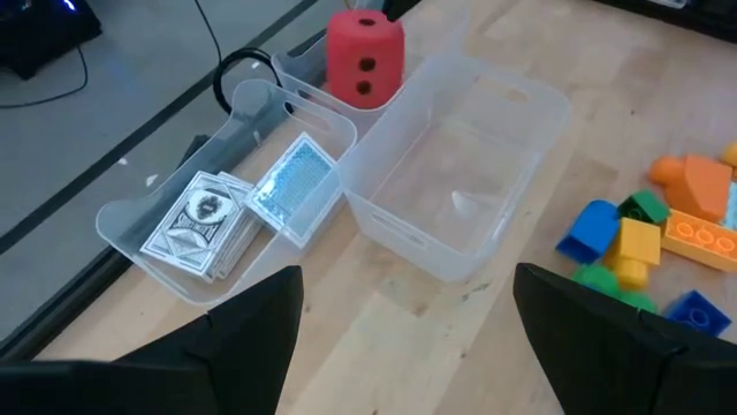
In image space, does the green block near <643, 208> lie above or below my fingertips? above
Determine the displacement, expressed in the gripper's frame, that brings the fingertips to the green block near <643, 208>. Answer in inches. 9.2 inches to the right / 2.2 inches down / 8.7 inches forward
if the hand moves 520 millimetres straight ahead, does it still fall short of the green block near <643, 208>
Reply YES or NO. NO
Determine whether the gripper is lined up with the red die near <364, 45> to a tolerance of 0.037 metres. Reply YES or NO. NO
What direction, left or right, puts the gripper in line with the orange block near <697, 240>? right
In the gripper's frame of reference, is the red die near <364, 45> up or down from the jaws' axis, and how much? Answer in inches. 3.3 inches up
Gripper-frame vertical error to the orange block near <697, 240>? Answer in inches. 3.1 inches down
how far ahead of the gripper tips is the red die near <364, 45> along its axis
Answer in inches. 11.1 inches
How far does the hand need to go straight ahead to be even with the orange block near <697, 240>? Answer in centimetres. 20.2 centimetres
